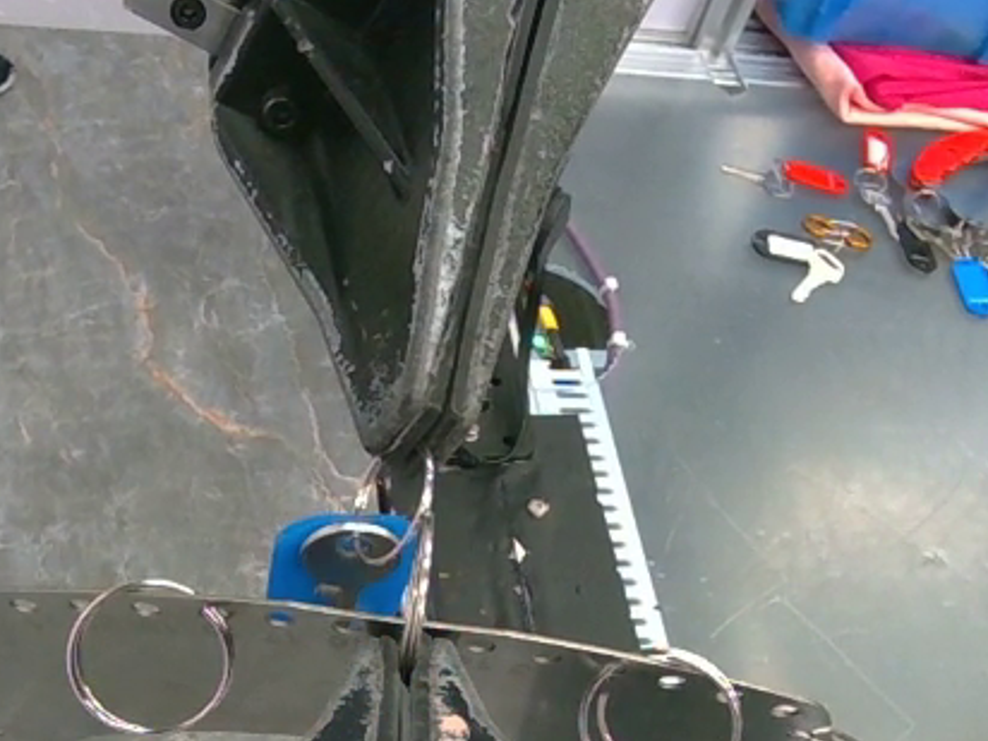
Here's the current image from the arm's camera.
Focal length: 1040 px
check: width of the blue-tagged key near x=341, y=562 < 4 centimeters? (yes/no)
Yes.
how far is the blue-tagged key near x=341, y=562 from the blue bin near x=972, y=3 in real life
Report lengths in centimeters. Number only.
82.1
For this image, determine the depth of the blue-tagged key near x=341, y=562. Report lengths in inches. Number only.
6.4
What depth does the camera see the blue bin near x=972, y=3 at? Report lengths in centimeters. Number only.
75.3
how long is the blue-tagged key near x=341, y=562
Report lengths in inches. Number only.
0.9
